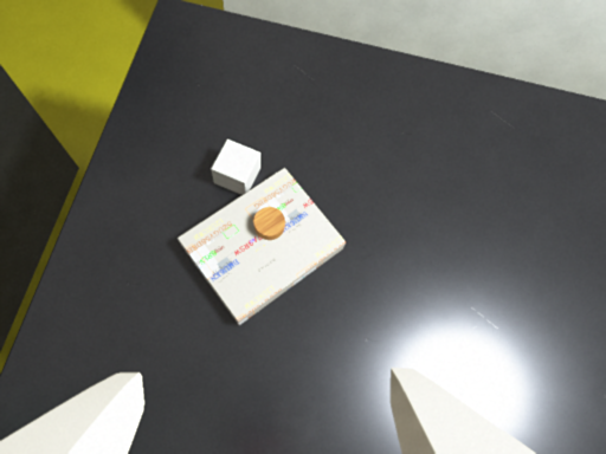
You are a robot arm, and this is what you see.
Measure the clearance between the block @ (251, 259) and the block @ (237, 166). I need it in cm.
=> About 0.5 centimeters.
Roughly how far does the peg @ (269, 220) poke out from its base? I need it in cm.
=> About 1.3 centimeters.
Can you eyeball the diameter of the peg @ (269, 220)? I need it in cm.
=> About 2.9 centimeters.
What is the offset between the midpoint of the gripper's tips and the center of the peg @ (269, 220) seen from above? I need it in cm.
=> About 15.4 centimeters.
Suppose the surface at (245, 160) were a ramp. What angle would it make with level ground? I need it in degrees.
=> About 0 degrees.
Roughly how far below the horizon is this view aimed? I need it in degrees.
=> About 70 degrees.
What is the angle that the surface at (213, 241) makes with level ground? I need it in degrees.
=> About 0 degrees.
